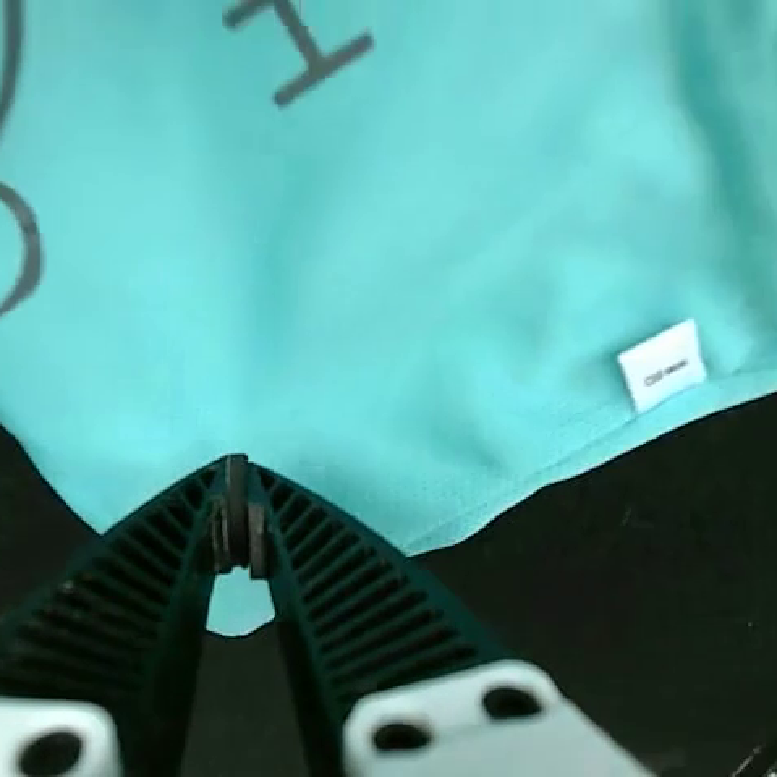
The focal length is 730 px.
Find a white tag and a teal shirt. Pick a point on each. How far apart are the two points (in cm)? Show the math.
White tag: at (661, 366), depth ~ 15.4 cm
Teal shirt: at (342, 243), depth ~ 14.4 cm
Offset in the image plane ~ 7.1 cm
Depth offset = 15.4 - 14.4 = 1.0 cm
Straight-line distance = sqrt(offset in the image plane**2 + depth offset**2) = sqrt(7.1**2 + 1.0**2) = 7.2 cm
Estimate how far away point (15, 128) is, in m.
0.133
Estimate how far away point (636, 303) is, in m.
0.150
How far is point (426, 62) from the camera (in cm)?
13.2
